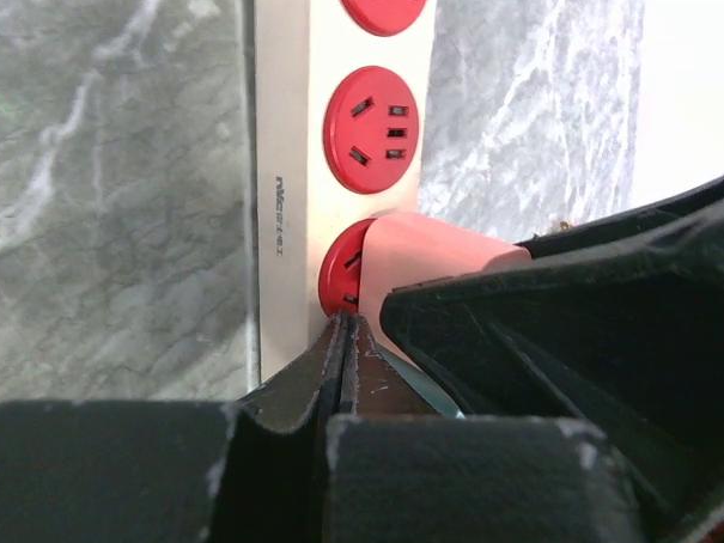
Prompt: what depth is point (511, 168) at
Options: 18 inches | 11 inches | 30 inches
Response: 11 inches

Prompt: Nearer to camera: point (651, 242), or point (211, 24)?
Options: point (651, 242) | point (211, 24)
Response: point (651, 242)

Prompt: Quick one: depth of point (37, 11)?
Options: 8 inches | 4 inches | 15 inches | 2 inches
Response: 4 inches

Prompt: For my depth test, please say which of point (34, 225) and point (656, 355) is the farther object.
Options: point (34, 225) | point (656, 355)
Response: point (34, 225)

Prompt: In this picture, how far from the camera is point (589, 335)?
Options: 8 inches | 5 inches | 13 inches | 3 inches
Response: 3 inches

